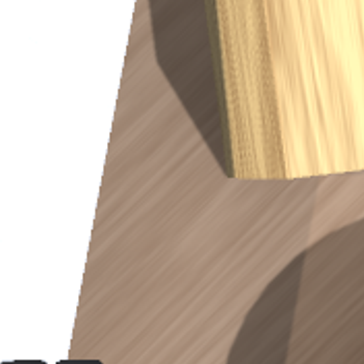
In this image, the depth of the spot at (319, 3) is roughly 145 millimetres.
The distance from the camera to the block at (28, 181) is 169 millimetres.
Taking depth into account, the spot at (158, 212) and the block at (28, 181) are 45 millimetres apart.
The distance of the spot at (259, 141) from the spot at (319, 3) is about 34 millimetres.
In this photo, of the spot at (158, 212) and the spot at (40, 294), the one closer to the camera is the spot at (40, 294).
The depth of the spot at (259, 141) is 162 millimetres.
